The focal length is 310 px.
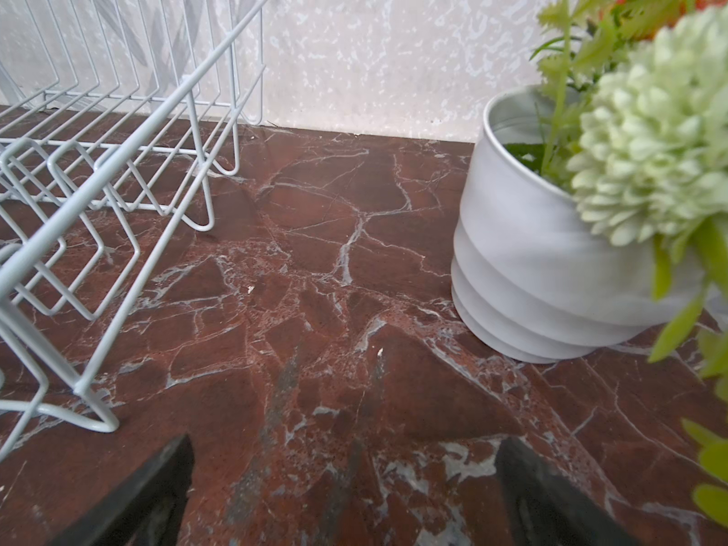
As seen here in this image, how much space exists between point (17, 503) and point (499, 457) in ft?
0.689

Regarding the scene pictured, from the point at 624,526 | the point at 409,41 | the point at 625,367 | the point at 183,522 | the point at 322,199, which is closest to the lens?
the point at 183,522

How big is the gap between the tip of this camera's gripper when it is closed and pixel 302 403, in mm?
87

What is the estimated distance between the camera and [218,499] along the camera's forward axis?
0.462 ft

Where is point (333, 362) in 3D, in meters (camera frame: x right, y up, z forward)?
(-0.020, -0.053, 0.192)

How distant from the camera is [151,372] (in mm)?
173

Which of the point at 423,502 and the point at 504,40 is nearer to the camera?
the point at 423,502

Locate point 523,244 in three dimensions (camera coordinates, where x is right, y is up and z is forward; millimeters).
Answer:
(69, 12, 141)

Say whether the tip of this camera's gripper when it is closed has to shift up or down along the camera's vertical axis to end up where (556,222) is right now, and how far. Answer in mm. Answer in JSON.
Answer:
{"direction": "up", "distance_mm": 69}

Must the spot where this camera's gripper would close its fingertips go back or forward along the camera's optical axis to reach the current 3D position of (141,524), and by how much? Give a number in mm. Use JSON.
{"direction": "back", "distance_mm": 26}

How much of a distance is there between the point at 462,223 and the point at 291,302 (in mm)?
123

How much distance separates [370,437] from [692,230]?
0.148 metres

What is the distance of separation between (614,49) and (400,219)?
0.595 feet

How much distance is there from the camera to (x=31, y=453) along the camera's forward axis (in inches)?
5.55

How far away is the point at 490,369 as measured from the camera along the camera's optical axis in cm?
20.2

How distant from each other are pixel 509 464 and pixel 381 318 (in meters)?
0.132

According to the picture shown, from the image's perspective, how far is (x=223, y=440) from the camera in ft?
0.513

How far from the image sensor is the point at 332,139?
366 mm

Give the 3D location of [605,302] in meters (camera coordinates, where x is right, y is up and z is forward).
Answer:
(0.100, -0.012, 0.137)

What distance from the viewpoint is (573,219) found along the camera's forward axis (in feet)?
0.387

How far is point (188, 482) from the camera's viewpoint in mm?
88

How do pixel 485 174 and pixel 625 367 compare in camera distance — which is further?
pixel 625 367

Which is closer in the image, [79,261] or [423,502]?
[423,502]

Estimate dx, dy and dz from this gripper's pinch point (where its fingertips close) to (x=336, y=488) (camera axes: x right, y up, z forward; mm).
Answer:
(-5, -49, 57)

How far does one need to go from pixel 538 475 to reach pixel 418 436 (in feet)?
0.334

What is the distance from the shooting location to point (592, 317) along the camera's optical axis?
14.7cm

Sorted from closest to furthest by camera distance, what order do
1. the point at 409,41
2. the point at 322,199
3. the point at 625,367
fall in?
the point at 625,367 → the point at 322,199 → the point at 409,41
